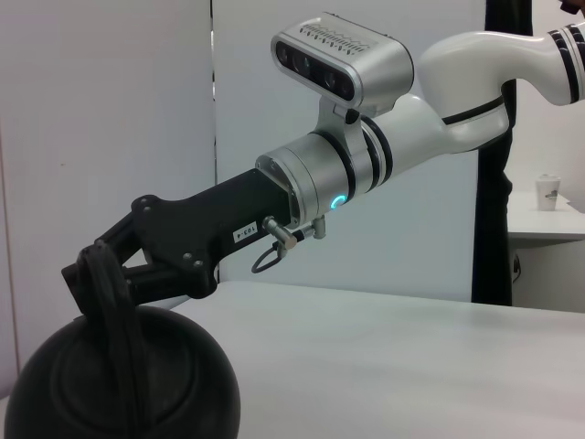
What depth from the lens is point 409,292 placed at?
84.7 centimetres

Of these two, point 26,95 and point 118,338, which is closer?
point 118,338

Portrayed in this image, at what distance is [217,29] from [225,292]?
16.29 inches

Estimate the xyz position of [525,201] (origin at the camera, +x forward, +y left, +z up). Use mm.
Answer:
(2284, -972, 82)

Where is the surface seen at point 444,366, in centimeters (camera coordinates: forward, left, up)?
(58.1, -16.4, -15.0)

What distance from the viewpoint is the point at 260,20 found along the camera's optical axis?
2.803 feet

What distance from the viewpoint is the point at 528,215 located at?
7.000 ft

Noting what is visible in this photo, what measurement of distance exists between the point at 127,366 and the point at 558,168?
89.33 inches

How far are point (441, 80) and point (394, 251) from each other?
16.23 inches

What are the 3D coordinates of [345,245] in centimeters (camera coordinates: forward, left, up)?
(87.2, -9.4, -3.7)

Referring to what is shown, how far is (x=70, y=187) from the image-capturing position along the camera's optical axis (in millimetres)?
606

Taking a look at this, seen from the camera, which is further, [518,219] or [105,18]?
[518,219]

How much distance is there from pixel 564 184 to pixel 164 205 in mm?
2208

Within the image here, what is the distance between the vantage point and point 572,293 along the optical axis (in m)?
1.88

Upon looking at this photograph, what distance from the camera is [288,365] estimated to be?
23.14 inches

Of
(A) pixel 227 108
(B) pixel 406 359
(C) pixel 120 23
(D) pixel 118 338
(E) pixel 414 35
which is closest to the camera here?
(D) pixel 118 338

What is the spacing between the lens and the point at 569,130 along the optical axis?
7.080ft

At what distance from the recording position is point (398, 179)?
0.83 metres

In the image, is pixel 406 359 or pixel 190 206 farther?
pixel 406 359

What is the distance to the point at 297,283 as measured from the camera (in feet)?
2.98

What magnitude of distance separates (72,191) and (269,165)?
31.6cm

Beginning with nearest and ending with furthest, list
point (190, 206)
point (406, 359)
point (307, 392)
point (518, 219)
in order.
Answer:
point (190, 206) < point (307, 392) < point (406, 359) < point (518, 219)

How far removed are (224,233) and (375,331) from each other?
1.254 ft
